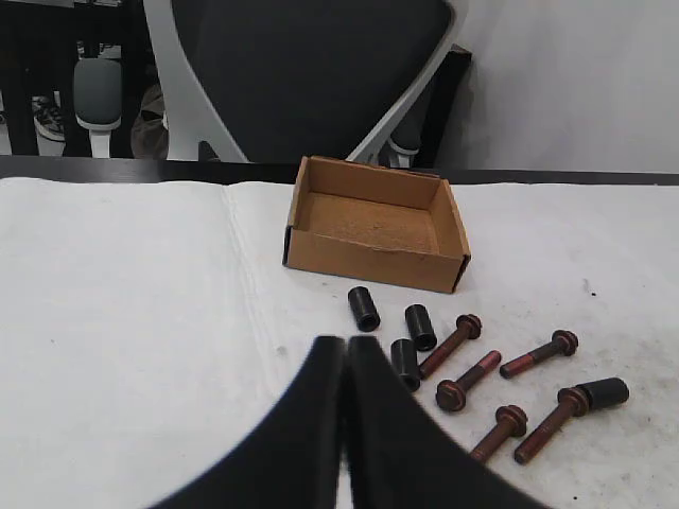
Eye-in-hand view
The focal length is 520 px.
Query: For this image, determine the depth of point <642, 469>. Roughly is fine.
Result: 0.32 m.
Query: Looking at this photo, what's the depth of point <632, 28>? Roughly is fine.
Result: 1.00 m.
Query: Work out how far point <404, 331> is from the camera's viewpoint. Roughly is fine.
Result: 0.40 m.
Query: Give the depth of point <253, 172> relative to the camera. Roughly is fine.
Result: 0.59 m.
